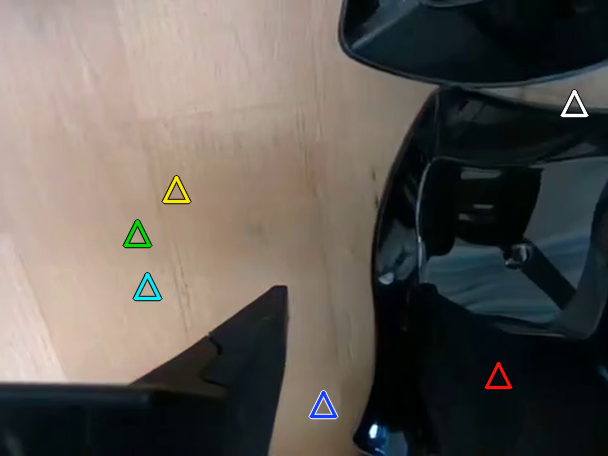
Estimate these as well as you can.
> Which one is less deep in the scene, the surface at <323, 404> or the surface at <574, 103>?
The surface at <574, 103>.
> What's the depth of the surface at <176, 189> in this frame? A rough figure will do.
That's 12 cm.
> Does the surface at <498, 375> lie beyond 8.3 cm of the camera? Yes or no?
no
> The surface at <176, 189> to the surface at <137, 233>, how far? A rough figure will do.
About 2 cm apart.
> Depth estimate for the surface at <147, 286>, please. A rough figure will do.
Its depth is about 13 cm.
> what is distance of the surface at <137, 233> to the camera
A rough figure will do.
Maybe 12 cm.
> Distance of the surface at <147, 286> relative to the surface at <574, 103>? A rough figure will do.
That's roughly 13 cm.
